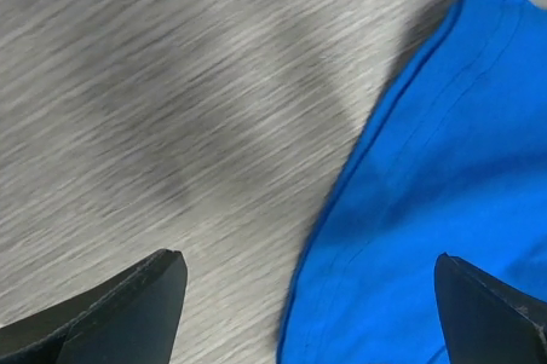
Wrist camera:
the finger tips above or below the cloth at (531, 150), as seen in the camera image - Below
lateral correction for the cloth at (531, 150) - Right
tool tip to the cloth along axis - 4.5 cm
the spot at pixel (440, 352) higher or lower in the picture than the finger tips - Lower
